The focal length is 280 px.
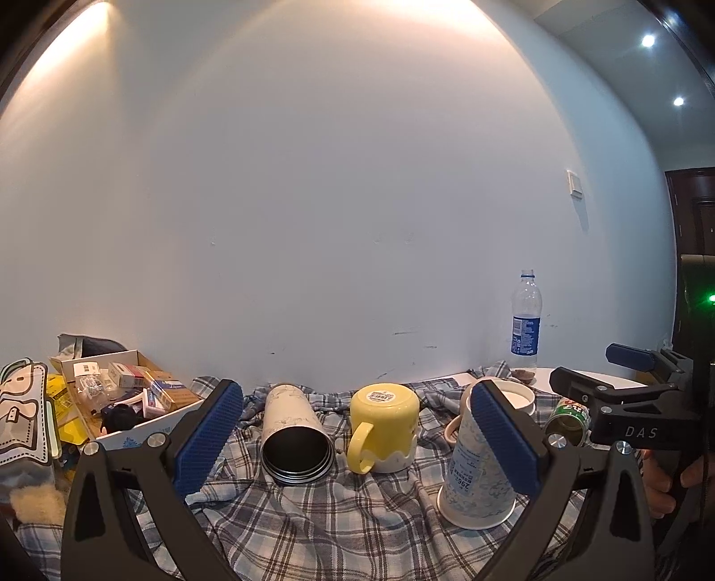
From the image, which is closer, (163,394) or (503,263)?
(163,394)

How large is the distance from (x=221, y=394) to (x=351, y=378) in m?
0.451

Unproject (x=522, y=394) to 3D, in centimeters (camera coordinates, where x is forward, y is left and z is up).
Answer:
(19.4, -14.1, -7.9)

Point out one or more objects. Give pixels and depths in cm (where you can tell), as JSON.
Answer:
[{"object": "yellow mug", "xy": [384, 424], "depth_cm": 27.6}, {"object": "steel-lined tumbler", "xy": [293, 429]}]

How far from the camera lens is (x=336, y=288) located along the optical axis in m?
0.506

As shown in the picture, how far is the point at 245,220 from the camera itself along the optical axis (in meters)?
0.451

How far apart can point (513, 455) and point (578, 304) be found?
37.36 inches

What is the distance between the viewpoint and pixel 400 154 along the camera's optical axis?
50.9 centimetres

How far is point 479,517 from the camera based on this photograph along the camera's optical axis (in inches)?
6.85

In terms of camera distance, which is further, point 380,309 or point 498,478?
point 380,309

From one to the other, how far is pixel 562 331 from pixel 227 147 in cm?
101.8

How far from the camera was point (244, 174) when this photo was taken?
17.31 inches

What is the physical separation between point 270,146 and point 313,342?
1.262 feet

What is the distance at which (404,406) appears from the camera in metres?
0.288

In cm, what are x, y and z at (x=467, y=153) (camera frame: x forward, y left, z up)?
(54.9, -26.4, 35.2)

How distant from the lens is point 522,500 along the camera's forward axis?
19.4 cm

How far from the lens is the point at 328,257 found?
49.6cm

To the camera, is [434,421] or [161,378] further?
[434,421]
